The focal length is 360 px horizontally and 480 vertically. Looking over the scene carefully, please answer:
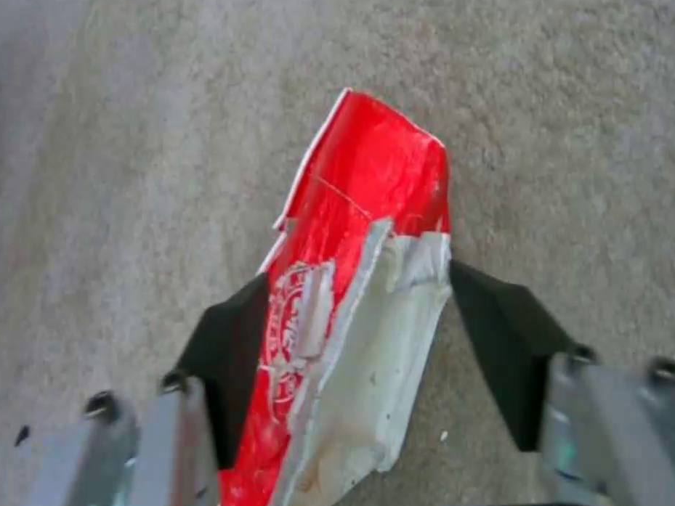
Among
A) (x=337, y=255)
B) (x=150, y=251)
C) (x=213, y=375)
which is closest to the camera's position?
(x=213, y=375)

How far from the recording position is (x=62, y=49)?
11.05 inches

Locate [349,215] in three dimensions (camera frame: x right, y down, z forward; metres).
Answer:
(0.005, -0.012, 0.149)

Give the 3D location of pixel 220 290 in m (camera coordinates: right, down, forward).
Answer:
(-0.066, 0.016, 0.201)

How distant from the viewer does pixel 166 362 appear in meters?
0.202

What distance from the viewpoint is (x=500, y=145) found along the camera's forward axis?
6.93 inches

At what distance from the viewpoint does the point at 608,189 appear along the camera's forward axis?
160 mm

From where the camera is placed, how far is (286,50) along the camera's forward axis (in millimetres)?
221

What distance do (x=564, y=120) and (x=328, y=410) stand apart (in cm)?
14.9

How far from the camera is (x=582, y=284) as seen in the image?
0.156m

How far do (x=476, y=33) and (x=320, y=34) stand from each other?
0.089 m

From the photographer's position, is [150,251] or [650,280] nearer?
[650,280]

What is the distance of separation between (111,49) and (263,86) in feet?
0.450

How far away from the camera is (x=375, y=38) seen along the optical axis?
8.10 inches

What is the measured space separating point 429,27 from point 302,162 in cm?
9.0

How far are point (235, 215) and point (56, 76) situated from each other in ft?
0.644

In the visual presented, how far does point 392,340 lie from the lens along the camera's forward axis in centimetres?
15.0

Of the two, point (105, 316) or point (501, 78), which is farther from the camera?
point (105, 316)

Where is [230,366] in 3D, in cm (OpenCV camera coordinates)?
(-2.6, 2.1, 8.7)

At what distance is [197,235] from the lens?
212 millimetres

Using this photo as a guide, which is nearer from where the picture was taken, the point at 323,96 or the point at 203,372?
the point at 203,372

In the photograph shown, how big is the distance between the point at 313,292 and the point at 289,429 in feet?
0.135

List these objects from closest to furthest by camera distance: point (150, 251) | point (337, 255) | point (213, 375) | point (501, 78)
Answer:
point (213, 375) < point (337, 255) < point (501, 78) < point (150, 251)
